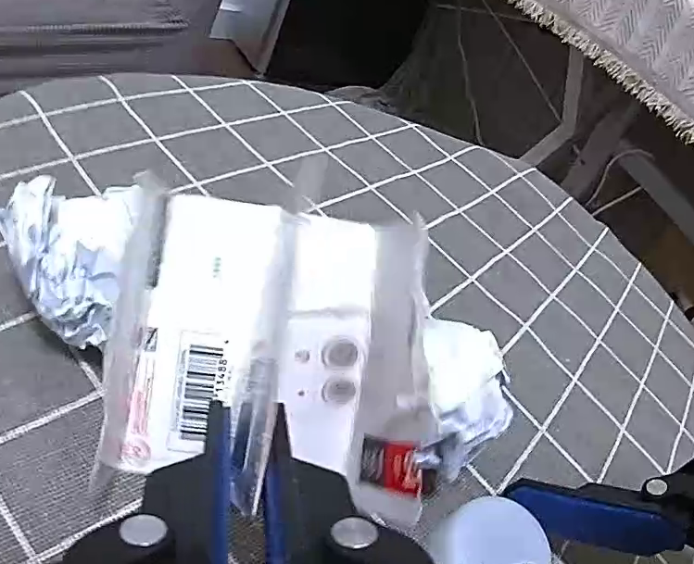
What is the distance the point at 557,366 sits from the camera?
9.17 inches

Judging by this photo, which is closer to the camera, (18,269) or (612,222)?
(18,269)

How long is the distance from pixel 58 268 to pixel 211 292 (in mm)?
41

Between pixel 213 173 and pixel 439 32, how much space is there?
1539 millimetres

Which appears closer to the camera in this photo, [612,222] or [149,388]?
[149,388]

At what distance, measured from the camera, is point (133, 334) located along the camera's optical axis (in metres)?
0.125

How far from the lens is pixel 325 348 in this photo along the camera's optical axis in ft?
0.437

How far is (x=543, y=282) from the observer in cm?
27.5

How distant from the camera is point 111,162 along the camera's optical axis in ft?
0.682

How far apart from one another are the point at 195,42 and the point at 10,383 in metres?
0.941

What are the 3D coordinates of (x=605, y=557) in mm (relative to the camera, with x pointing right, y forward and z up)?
(96, 172, -96)

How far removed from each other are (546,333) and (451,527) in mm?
123

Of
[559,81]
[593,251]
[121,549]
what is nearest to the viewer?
[121,549]

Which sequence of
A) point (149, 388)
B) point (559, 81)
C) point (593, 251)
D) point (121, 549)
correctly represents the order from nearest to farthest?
point (121, 549) → point (149, 388) → point (593, 251) → point (559, 81)

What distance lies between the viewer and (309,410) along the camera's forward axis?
127 mm

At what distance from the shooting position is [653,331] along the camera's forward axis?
29.3 centimetres

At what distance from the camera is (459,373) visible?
14.1 cm

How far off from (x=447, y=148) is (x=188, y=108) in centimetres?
15.7

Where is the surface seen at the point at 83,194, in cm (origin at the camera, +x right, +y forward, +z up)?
(-9.5, 19.0, 3.2)

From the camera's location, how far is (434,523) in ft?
0.517

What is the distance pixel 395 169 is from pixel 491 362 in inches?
6.46

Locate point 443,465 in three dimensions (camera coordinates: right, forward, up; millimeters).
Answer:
(26, 142, -47)

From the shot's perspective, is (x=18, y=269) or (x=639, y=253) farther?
(x=639, y=253)
